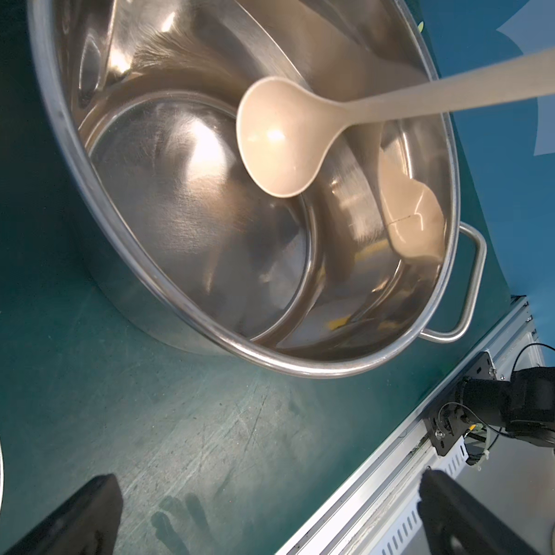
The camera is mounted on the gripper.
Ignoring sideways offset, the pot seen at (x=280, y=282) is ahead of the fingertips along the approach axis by 245 millimetres.
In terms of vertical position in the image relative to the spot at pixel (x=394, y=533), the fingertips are further up.
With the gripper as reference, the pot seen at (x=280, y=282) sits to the right.
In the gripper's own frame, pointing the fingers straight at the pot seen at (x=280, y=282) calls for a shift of 11 millimetres right and 55 millimetres down.
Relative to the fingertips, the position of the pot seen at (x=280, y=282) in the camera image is higher.
